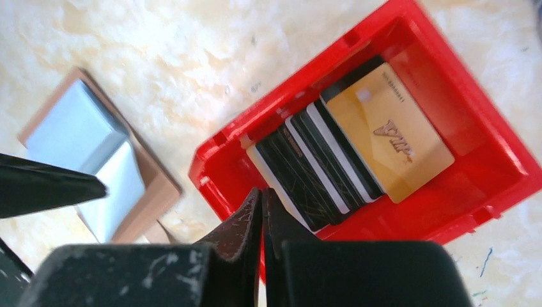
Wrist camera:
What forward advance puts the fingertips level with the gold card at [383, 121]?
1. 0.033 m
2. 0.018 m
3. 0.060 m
3
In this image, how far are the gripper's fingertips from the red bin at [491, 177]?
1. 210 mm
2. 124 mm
2
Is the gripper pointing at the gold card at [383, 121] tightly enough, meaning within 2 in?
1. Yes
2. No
2
